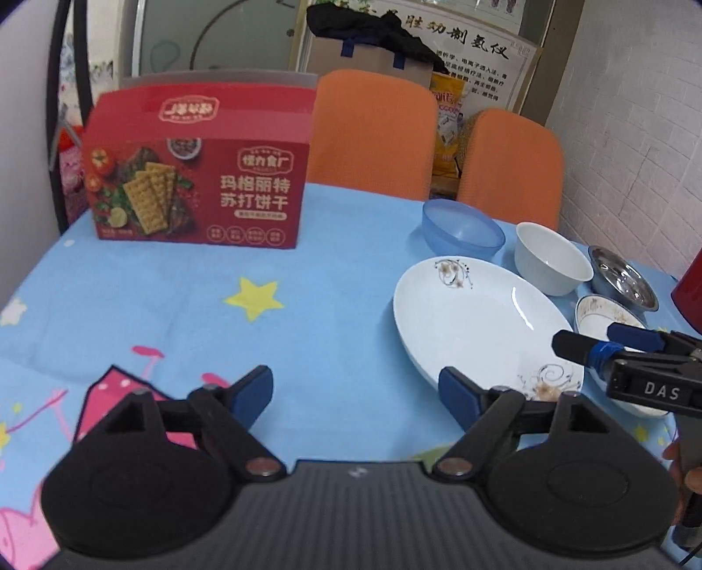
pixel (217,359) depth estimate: 208 mm
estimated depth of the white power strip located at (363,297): Can't see any white power strip
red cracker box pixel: (198,184)
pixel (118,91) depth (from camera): 203 mm
